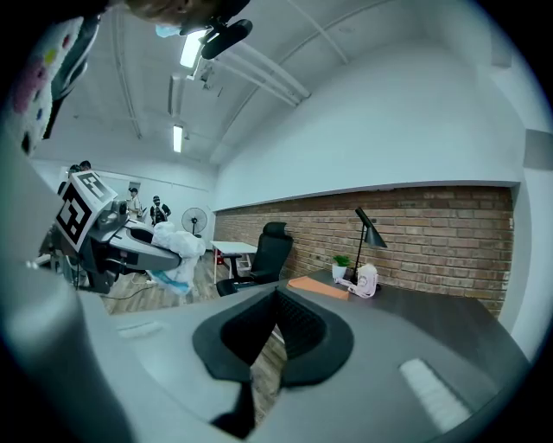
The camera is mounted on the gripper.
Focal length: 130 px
Query: Give the depth of the black lamp seen at <369, 229> relative to the camera. (Unit: meters) Reply in plain English.
Result: I'd say 0.75 m.
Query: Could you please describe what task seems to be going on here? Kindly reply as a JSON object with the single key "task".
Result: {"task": "handling a white, cloth-like or plastic-like item with a gripper near a desk"}
Query: What depth does the camera see point <244, 145> at? (Unit: meters) Reply in plain English.
Result: The depth is 2.71 m.
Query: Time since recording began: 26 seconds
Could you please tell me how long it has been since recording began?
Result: 26 seconds
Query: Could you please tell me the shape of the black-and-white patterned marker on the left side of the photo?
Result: Square
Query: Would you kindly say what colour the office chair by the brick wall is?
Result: Black
